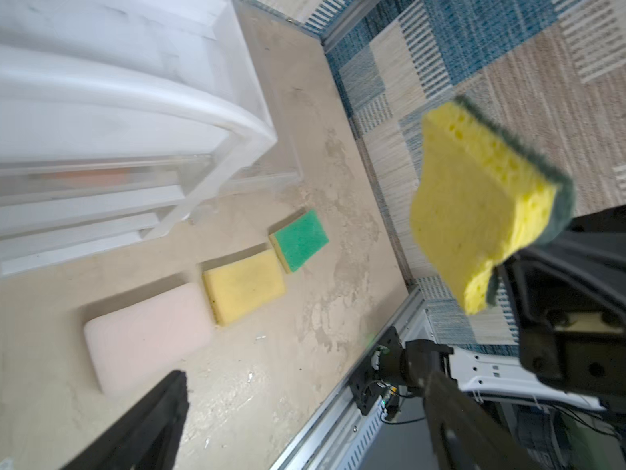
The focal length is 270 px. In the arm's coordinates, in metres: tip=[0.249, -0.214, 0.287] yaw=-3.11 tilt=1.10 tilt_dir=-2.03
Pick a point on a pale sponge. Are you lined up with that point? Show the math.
Pale sponge: pixel (142, 337)
Going straight down, the gripper lands at: (130, 373)
Gap right in the picture ≈ 0.001 m
Gap up in the picture ≈ 0.032 m
Picture right, in the arm's axes = (cos(yaw), sin(yaw)) = (cos(-3.11), sin(-3.11)) = (-1.000, -0.032)
Picture up, in the arm's axes = (-sin(yaw), cos(yaw)) = (0.032, -1.000)
Move = gap right × picture right + gap up × picture up = 0.001 × (-1.000, -0.032) + 0.032 × (0.032, -1.000) = (0.000, -0.032) m
Goal = tip + move = (0.249, -0.214) + (0.000, -0.032) = (0.249, -0.246) m
Length of the move = √(0.000² + (-0.032)²) = 0.032 m
Lined up (within 0.02 m)? 0.032 ≥ 0.02, so no
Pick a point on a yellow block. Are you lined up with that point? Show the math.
Yellow block: pixel (243, 284)
Going straight down, the gripper lands at: (130, 373)
Gap right in the picture ≈ 0.112 m
Gap up in the picture ≈ 0.105 m
Picture right, in the arm's axes = (cos(yaw), sin(yaw)) = (cos(-3.11), sin(-3.11)) = (-1.000, -0.032)
Picture up, in the arm's axes = (-sin(yaw), cos(yaw)) = (0.032, -1.000)
Move = gap right × picture right + gap up × picture up = 0.112 × (-1.000, -0.032) + 0.105 × (0.032, -1.000) = (-0.109, -0.109) m
Goal = tip + move = (0.249, -0.214) + (-0.109, -0.109) = (0.140, -0.323) m
Length of the move = √((-0.109)² + (-0.109)²) = 0.154 m
Lined up (within 0.02 m)? 0.154 ≥ 0.02, so no
